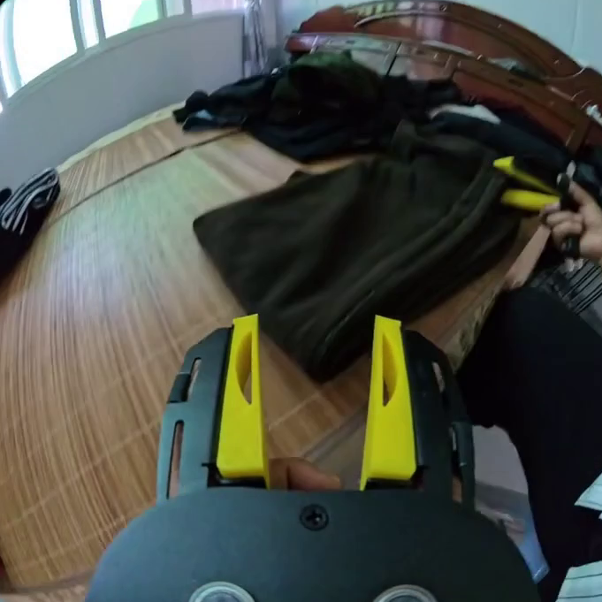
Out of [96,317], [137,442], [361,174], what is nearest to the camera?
[137,442]

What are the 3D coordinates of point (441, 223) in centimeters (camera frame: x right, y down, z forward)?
(20.5, -11.9, 32.6)

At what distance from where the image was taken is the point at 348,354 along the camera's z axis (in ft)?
0.81

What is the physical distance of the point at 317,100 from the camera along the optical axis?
0.59 meters

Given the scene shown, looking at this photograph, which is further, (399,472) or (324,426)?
(324,426)

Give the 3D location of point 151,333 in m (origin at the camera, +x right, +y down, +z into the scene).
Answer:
(-0.190, 0.038, 0.285)

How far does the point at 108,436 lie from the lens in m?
0.21

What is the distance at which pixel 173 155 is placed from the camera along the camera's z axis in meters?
0.62

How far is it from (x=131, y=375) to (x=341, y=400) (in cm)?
24.6

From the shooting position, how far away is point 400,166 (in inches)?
16.73

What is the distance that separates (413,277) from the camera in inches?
10.81

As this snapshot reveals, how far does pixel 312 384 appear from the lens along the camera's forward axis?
0.24 metres

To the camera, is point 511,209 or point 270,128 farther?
point 270,128

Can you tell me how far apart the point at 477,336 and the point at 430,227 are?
0.20 m

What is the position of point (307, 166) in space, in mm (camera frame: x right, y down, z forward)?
(11, -300, 518)

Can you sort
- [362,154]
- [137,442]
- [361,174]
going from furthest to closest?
1. [362,154]
2. [361,174]
3. [137,442]

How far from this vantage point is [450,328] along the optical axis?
0.28m

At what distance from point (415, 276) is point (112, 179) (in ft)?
2.73

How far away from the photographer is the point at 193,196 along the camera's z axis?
1.526 ft

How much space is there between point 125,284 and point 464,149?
0.66 meters

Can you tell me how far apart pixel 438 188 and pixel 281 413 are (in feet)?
1.46

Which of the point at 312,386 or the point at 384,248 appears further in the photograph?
the point at 384,248

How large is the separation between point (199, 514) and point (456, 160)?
57.0 cm
